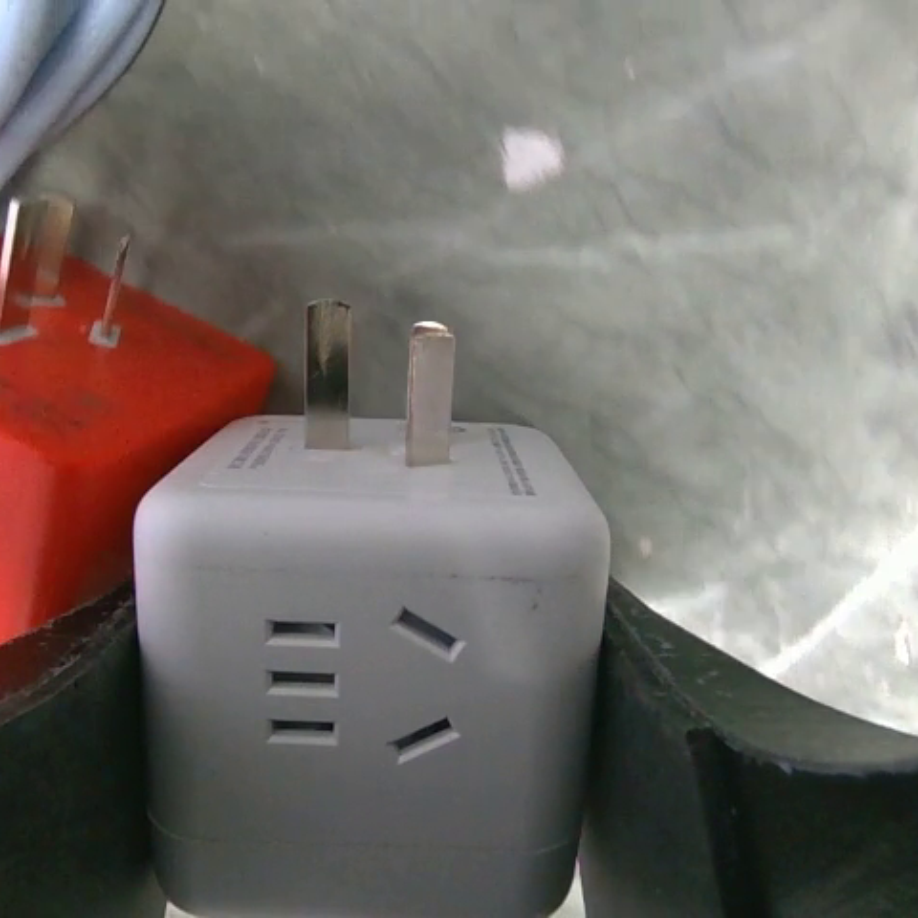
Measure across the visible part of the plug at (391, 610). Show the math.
True size ≈ 5.4 cm
Edge pixels: (138, 610), (601, 610)
Size in pixels = 601 − 138 = 463 px
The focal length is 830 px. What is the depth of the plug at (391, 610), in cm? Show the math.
Depth = focal length × true size ÷ size in pixels = 830 × 5.4 ÷ 463 = 9.7 cm
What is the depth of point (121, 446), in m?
0.110
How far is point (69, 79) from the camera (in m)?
0.138
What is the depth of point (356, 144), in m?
0.137
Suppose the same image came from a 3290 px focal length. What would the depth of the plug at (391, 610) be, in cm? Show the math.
Depth = focal length × true size ÷ size in pixels = 3290 × 5.4 ÷ 463 = 38.4 cm
